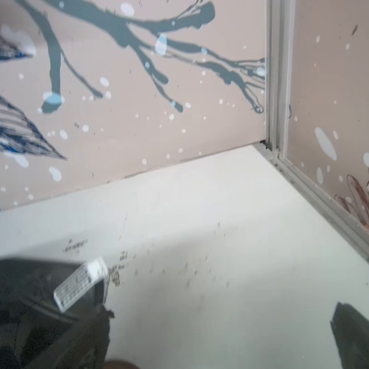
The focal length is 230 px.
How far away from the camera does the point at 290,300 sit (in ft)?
0.708

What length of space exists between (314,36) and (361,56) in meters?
0.100

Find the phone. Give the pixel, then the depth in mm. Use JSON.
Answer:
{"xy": [21, 320], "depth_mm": 136}

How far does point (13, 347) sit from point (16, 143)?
1.337ft

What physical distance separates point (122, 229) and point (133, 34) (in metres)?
0.296

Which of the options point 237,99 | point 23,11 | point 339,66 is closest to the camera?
point 339,66

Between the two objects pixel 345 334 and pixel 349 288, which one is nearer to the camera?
pixel 345 334

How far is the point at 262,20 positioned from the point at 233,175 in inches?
10.63

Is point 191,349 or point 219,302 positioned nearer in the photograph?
point 191,349

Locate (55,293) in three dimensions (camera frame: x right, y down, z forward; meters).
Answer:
(-0.064, 0.053, 0.132)

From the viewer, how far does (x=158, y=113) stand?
1.519ft

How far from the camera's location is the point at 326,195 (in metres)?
0.376

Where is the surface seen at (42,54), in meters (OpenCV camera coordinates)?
(-0.216, -0.190, 0.402)

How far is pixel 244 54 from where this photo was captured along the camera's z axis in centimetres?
42.4

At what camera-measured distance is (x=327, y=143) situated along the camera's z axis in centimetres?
34.5

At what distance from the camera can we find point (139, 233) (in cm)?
34.0

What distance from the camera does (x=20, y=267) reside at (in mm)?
142

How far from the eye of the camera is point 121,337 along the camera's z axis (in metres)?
0.233
